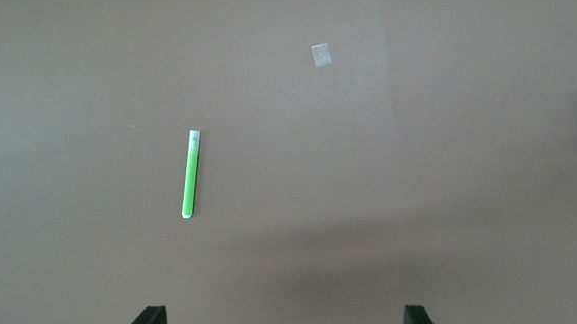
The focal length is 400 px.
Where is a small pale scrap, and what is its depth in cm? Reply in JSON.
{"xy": [321, 51], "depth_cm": 57.5}
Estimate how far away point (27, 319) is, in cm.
64.1
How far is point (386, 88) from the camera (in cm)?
57.2
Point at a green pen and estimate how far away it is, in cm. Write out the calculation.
Position in the image: (195, 133)
Opposite edges: (187, 217), (195, 131)
Size in the image = √((195 - 187)² + (217 - 131)²) = 86 px
Real size ≈ 13.0 cm
Distance from the camera = focal length × real size / size in the image = 400 × 13.0 / 86 = 60.5 cm
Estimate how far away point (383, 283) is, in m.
0.59
